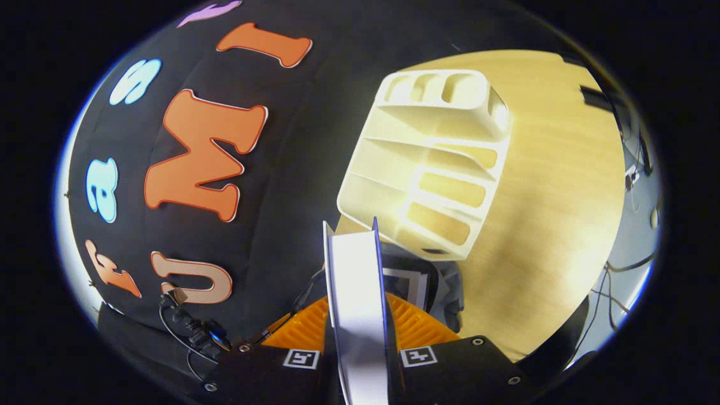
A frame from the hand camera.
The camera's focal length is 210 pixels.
How far back from the lens is the spot at (200,170) in millimeters? 424
i need the depth for the spot at (458,148)
Answer in millimeters. 419
What's the as-the-crow-flies distance from the spot at (233,112) to the spot at (196,277) in millimeters? 573
What distance is there between the spot at (200,170) and the spot at (458,148) in millimeters? 658
What is the true 3D distance from the spot at (193,253) to the spot at (342,250) in millimeters? 602
